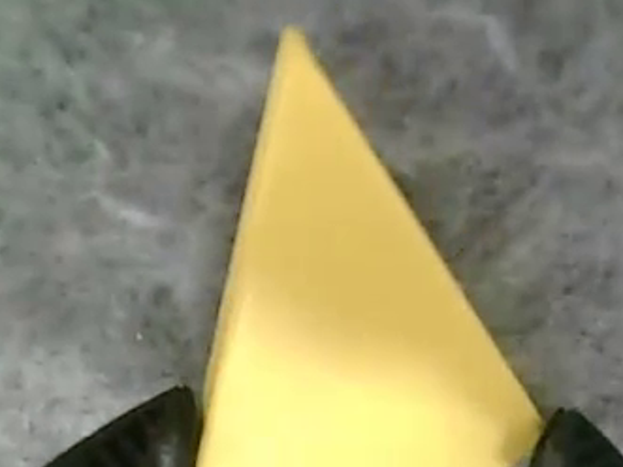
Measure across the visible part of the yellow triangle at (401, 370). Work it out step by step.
True size: about 4.3 cm
Opposite edges: (217, 331), (528, 397)
Apparent size = sqrt((528 - 217)^2 + (397 - 331)^2) = 318 px
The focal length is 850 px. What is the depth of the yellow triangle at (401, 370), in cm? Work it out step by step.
Depth = focal length * true size / apparent size = 850 * 4.3 / 318 = 11.5 cm
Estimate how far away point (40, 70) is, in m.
0.102
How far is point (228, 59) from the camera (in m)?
0.100
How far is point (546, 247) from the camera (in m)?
0.110
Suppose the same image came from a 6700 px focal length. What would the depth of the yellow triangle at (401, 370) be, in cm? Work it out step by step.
Depth = focal length * true size / apparent size = 6700 * 4.3 / 318 = 90.6 cm
